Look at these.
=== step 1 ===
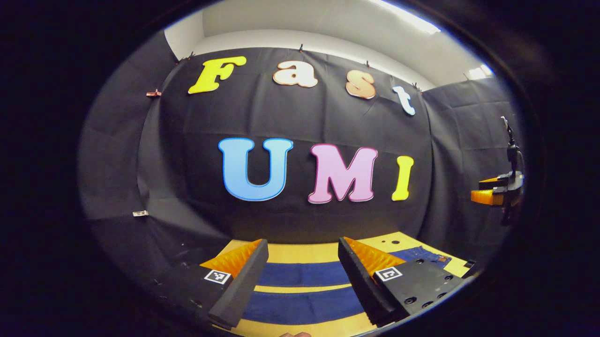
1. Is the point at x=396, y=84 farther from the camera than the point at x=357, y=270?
yes
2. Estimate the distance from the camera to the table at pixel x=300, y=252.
About 61.8 cm from the camera.
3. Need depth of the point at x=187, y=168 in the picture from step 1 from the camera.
It's 57.0 cm away.
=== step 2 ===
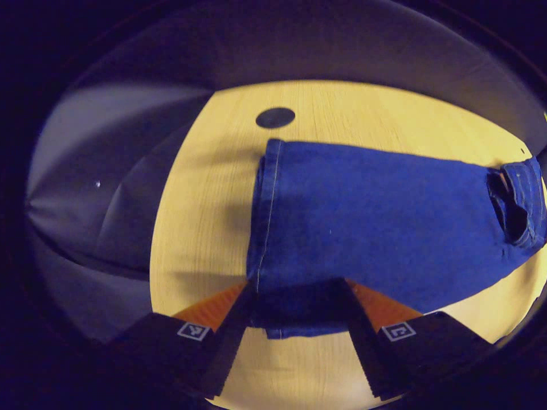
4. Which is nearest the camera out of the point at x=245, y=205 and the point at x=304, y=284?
The point at x=304, y=284 sits closer.
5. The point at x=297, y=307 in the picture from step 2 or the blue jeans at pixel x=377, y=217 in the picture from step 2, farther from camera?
I think the blue jeans at pixel x=377, y=217 in the picture from step 2.
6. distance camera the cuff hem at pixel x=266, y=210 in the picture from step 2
17.7 cm, roughly.
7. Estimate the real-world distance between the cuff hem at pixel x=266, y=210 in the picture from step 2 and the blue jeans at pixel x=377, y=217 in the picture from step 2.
That's roughly 10.8 cm.
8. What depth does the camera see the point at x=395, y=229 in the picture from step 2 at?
Maybe 14.5 cm.
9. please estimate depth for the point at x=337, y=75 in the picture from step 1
Estimated at 60.2 cm.
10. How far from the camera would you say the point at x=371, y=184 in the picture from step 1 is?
Around 65.0 cm.
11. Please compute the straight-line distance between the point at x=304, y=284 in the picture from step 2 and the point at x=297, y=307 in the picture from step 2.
I get 2.5 cm.
